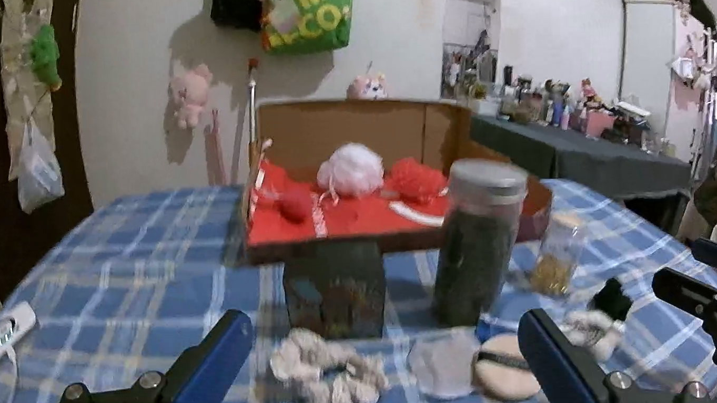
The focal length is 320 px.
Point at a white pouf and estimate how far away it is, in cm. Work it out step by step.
Pixel: (350, 171)
Edge pixels: (317, 171), (383, 168)
Size in pixels = sqrt((383 - 317)**2 + (171 - 168)**2) = 66 px
Real size ~ 10.1 cm
Depth = focal length * real size / size in pixels = 320 * 10.1 / 66 = 49.0 cm
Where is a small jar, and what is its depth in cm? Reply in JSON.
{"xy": [557, 257], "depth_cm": 27.5}
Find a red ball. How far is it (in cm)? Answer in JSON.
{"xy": [294, 205], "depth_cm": 38.5}
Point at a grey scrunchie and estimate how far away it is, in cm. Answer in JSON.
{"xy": [329, 373], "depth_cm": 19.3}
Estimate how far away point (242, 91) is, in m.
1.168
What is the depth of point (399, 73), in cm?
129.8
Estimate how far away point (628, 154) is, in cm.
100.6
